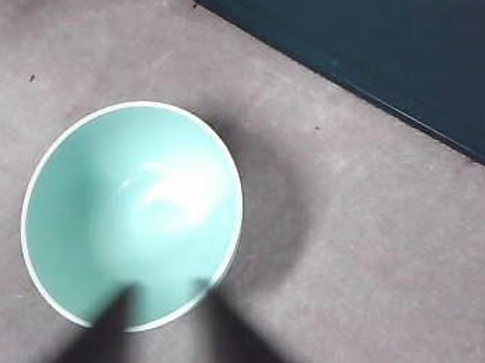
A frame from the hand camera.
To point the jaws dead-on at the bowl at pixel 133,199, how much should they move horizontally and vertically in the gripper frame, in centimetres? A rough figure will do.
2 cm to the left, 9 cm down
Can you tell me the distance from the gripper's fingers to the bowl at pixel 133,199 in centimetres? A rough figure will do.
25 cm
